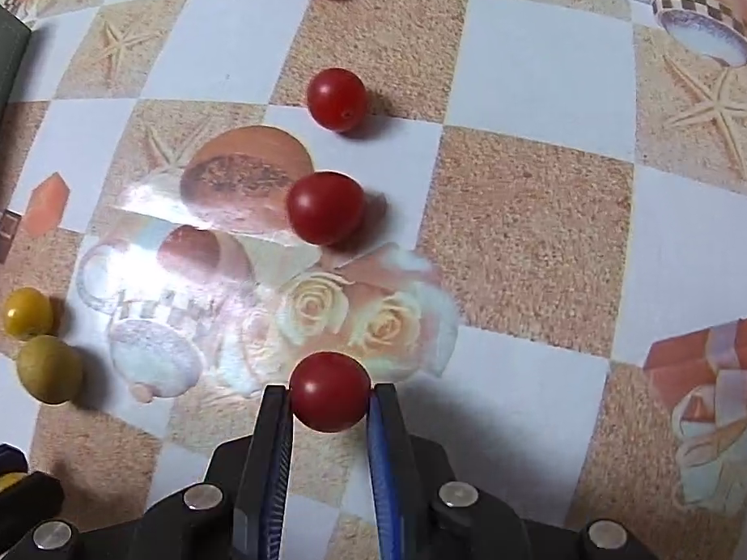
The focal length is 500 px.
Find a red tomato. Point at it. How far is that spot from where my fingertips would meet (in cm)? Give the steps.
Where the fingertips would meet: pixel (330, 413), depth ≈ 12.9 cm
Red tomato: pixel (329, 393), depth ≈ 11.5 cm
Forward = object depth - fingertip depth = 11.5 - 12.9 = -1.4 cm
Right of the fingertips ≈ 0.0 cm
Down from the fingertips ≈ -0.9 cm
Straight-line distance = √(forward² + right² + down²) = √((-1.4)² + 0.0² + (-0.9)²) = 1.7 cm
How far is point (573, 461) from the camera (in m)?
0.12
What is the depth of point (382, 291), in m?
0.15
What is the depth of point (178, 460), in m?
0.16
